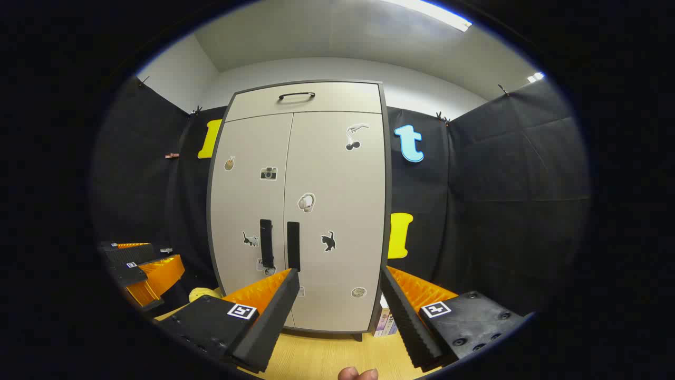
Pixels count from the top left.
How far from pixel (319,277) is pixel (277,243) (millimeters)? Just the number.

165

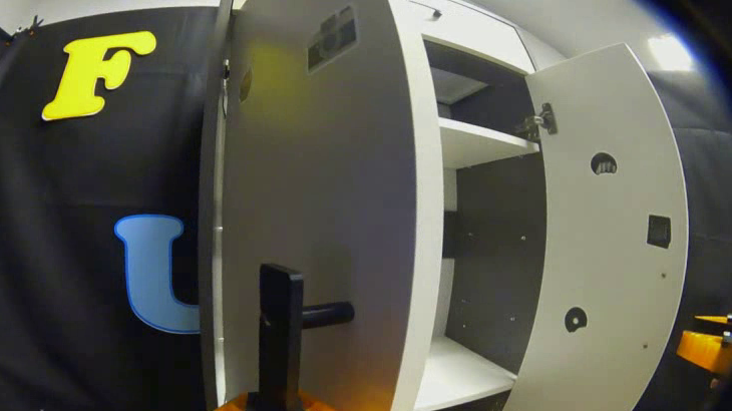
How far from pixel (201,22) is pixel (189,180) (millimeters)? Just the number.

144

